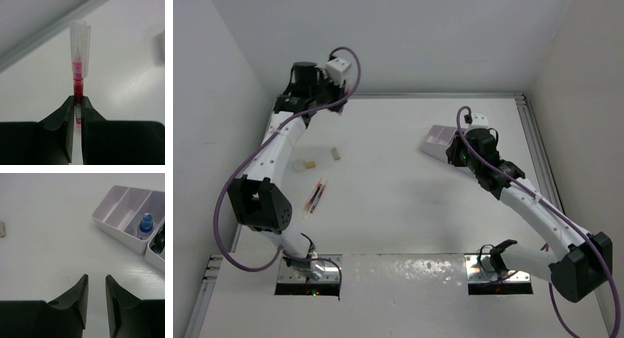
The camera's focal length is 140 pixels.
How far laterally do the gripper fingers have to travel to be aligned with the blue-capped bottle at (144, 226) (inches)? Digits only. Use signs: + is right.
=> 3.2
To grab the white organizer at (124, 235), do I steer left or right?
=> right
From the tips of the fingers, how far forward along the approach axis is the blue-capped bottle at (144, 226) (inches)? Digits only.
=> 4.3
